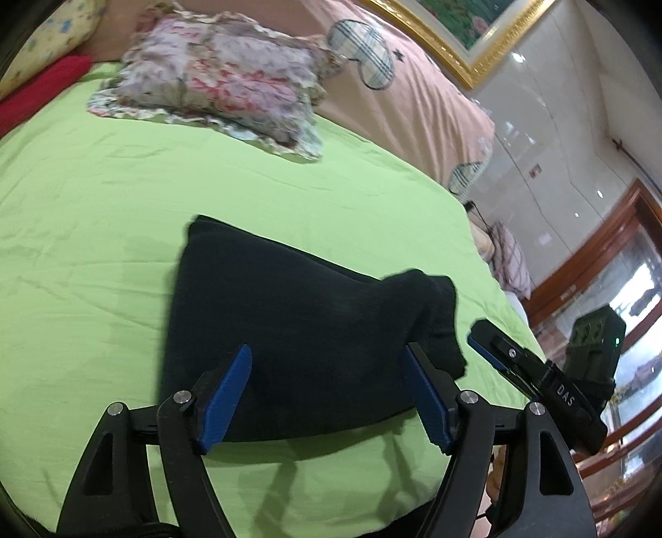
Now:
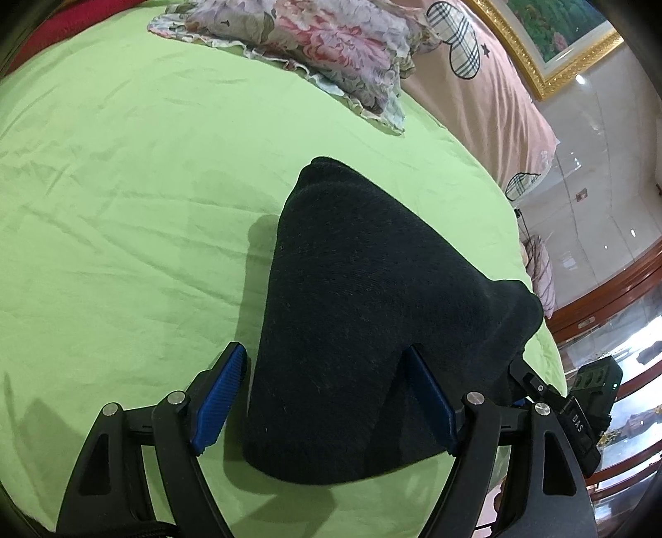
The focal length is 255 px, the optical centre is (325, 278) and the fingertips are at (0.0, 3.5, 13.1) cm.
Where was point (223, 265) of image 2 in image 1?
[149, 303]
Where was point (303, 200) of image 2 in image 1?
[183, 252]
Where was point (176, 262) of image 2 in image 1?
[115, 304]
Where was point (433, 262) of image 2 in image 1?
[297, 280]
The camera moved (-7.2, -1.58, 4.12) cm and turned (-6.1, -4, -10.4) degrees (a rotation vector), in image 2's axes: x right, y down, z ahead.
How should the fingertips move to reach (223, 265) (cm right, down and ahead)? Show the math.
Match in image 1: (149, 303)
Lens distortion: too large to triangulate
Depth ~ 13.6 cm
Right of the camera ~ -5.8 cm
Down from the camera ~ -0.7 cm
From the fingertips = (right, down, depth) - fingertips = (-5.8, -0.7, 13.6) - (0.0, 3.5, 13.1) = (-5.8, -4.2, 0.5) cm
Between the fingers? no
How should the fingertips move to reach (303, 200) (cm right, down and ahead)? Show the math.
Match in image 1: (183, 252)
Lens distortion: too large to triangulate
Depth ~ 12.5 cm
Right of the camera = (x - centre x) * depth / focal length = (303 - 325) * 12.5 / 255 = -1.1 cm
Down from the camera = (y - centre y) * depth / focal length = (200 - 278) * 12.5 / 255 = -3.8 cm
From the fingertips = (right, down, depth) - fingertips = (-1.1, -3.8, 12.5) - (0.0, 3.5, 13.1) = (-1.1, -7.3, -0.6) cm
Between the fingers? no
